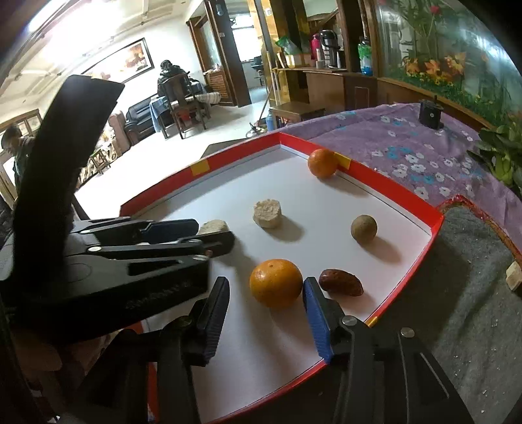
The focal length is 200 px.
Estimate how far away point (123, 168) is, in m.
2.563
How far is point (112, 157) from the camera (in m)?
3.091
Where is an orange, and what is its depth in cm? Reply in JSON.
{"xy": [276, 280], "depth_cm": 11.4}
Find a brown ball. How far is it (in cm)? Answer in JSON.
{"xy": [363, 230], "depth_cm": 14.7}
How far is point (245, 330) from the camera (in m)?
0.126
